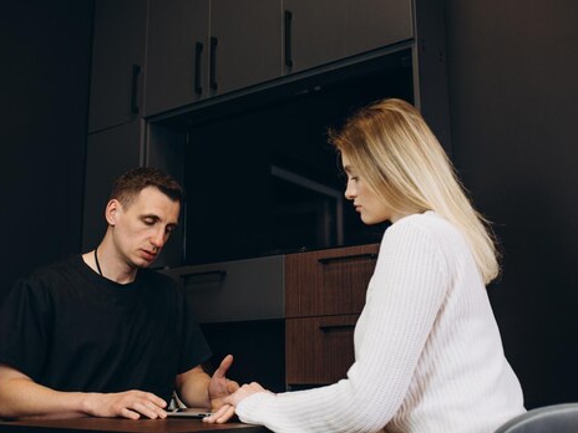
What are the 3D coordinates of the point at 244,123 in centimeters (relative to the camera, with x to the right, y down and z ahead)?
(-17, -36, 271)

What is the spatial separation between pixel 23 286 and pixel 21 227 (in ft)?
3.07

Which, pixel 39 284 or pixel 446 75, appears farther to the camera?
pixel 446 75

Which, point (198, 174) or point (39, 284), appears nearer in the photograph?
point (39, 284)

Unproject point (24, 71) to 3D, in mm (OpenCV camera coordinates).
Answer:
(-1058, -580, 2838)

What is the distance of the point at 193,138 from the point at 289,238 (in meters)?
0.70

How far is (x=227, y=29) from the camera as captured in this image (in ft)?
8.55

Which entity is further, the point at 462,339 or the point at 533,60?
the point at 533,60

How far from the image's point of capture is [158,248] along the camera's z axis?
2103 millimetres

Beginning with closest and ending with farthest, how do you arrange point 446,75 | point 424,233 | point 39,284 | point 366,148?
point 424,233, point 366,148, point 39,284, point 446,75

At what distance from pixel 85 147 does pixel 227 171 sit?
69 centimetres

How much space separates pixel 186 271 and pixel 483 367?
61.2 inches

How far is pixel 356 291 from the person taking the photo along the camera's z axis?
82.8 inches

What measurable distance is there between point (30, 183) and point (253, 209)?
91 cm

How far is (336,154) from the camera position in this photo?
2.41m

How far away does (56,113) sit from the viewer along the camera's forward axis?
9.61 ft

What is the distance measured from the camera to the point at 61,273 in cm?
199

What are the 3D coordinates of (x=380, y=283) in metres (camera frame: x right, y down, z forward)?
(0.15, 0.11, 1.16)

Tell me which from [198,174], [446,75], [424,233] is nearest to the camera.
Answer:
[424,233]

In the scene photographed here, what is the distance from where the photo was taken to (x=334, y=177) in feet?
7.84

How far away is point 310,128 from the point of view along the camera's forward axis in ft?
8.15

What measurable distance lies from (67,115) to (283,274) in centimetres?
129

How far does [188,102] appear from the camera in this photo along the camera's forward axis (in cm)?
267
